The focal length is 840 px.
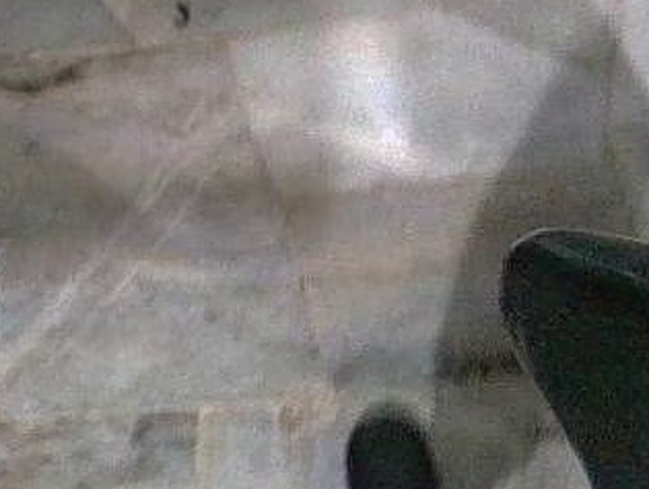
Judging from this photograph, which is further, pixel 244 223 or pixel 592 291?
pixel 244 223

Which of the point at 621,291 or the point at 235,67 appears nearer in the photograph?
the point at 621,291

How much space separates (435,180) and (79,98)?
1.025 feet

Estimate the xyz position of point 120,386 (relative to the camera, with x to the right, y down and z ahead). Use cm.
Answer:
(-16.6, 11.5, 66.2)

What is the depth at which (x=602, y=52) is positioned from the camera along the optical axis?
28.71 inches

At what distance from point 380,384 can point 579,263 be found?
0.590m

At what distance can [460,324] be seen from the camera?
2.239ft

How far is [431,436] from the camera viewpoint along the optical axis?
0.668 m

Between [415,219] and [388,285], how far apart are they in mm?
59

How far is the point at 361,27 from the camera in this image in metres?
0.720

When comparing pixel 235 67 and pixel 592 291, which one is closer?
pixel 592 291

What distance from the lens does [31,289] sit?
2.200 feet

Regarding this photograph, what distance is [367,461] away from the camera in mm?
644

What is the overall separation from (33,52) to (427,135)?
35.1 cm

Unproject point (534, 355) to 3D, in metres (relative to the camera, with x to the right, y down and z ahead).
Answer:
(0.024, 0.013, 0.102)

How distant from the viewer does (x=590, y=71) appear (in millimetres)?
726

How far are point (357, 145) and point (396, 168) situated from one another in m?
0.037

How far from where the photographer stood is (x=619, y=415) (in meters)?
0.086

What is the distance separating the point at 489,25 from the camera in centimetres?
72.6

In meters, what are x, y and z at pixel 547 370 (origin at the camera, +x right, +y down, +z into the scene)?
(0.025, 0.014, 0.100)

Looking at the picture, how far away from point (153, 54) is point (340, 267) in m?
0.246
